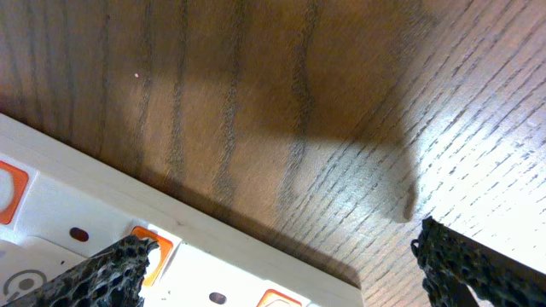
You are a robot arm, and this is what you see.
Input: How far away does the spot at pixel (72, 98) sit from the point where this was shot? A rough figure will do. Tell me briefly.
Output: Roughly 10 centimeters from the viewpoint.
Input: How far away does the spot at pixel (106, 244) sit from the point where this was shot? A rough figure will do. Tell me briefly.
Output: Roughly 10 centimeters from the viewpoint.
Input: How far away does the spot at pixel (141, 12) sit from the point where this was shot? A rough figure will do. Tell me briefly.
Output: Roughly 8 centimeters from the viewpoint.
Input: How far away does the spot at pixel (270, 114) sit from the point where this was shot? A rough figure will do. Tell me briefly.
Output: Roughly 9 centimeters from the viewpoint.
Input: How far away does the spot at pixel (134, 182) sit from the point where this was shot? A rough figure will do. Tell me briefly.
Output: Roughly 11 centimeters from the viewpoint.
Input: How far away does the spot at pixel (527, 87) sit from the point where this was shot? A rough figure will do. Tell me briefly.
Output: Roughly 8 centimeters from the viewpoint.
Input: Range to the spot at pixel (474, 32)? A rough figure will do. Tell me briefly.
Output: Somewhere near 7 centimeters.
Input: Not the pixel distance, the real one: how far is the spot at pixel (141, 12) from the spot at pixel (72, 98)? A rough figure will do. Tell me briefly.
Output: It's about 4 centimeters.
